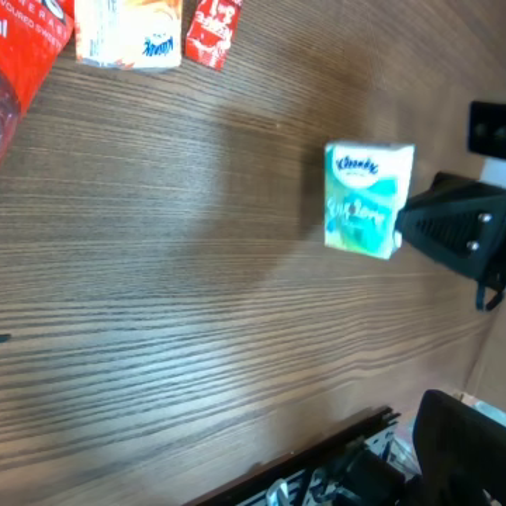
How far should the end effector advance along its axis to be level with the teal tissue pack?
23.2 cm.
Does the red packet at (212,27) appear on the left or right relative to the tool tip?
Right.
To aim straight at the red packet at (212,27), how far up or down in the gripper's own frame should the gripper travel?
Up by 7.5 cm.
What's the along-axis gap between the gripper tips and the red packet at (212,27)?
21.9 cm.
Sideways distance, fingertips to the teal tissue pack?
Right by 12.1 cm.
